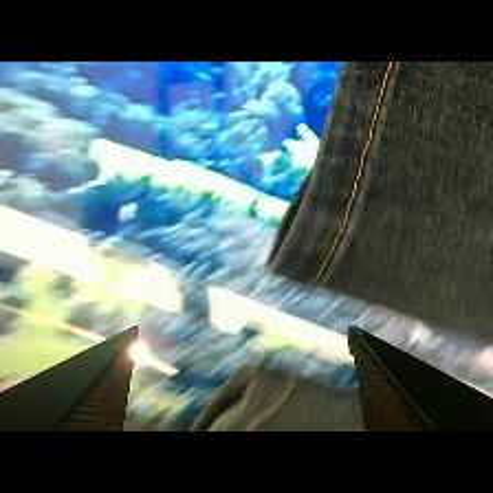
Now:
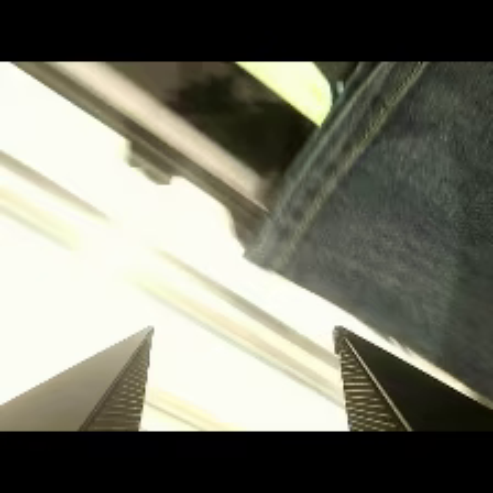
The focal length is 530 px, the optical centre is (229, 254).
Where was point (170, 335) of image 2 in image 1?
out of view
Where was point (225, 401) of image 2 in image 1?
out of view
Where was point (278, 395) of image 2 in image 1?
out of view
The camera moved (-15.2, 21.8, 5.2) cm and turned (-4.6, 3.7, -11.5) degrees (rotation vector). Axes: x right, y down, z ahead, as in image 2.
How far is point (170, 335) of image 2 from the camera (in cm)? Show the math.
Same point in image 1: out of view, so can't triangulate
Depth by eye ≈ 29.2 cm
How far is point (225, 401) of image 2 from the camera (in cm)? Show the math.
Same point in image 1: out of view, so can't triangulate
Depth by eye ≈ 31.5 cm
